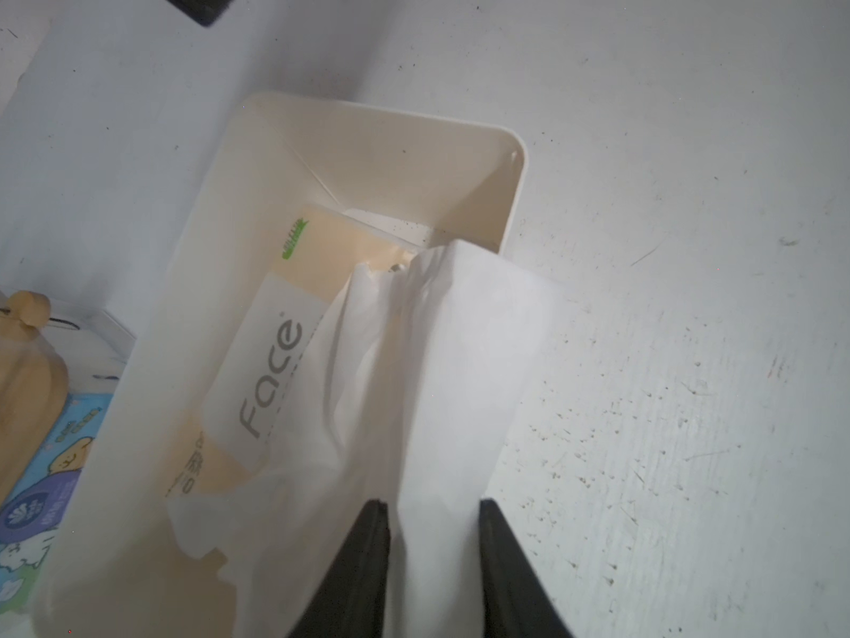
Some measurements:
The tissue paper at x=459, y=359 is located 41 mm from the end effector's fingertips.
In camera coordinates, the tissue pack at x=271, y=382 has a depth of 147 mm.
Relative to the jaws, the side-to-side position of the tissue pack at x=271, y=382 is 66 mm left.
